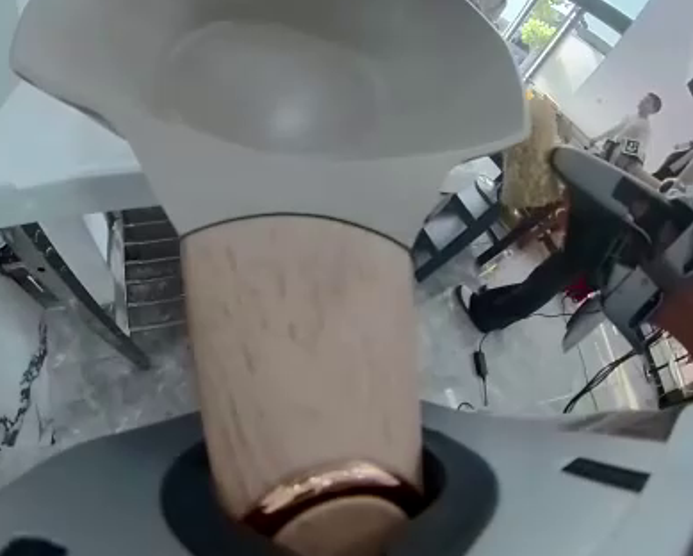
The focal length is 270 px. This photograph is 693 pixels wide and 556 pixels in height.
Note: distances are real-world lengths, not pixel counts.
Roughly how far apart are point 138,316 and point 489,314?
5.252 ft

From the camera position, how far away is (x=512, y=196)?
8.38 inches

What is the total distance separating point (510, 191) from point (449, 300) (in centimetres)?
135.8

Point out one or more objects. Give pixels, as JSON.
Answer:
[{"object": "wooden handle", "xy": [296, 335]}]

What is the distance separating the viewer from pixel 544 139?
0.180m

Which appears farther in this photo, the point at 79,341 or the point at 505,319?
the point at 505,319

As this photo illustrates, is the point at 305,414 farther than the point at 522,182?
No

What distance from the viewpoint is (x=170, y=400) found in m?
0.721

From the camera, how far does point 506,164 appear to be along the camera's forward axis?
0.687 ft

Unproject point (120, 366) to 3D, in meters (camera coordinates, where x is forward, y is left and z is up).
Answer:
(0.684, 0.718, -0.302)

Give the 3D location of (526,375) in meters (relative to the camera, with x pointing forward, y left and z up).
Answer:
(1.502, -1.124, -0.618)

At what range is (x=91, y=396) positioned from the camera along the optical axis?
600 mm

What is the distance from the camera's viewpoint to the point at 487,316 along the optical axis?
1.383 m

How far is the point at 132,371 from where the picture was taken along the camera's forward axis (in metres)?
0.697

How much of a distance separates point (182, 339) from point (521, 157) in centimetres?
99.6

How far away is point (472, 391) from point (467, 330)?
0.326 m

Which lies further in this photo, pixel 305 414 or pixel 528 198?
pixel 528 198

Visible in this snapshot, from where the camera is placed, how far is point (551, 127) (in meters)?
0.174
